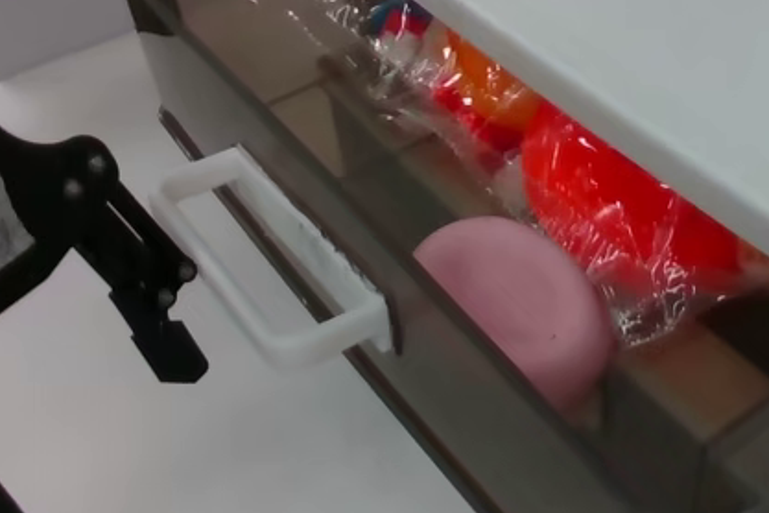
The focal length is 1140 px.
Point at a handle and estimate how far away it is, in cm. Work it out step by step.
Pixel: (364, 322)
Opposite edges: (228, 309), (314, 228)
Span in the image = √((314 − 228)² + (309 − 228)²) = 118 px
Actual span ≈ 3.7 cm
Distance = focal length × actual span ÷ span in the image = 1140 × 3.7 ÷ 118 = 35.7 cm
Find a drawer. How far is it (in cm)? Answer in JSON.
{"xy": [736, 429], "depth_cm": 26.2}
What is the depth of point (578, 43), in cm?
34.3
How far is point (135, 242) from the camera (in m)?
0.36
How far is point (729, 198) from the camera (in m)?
0.29
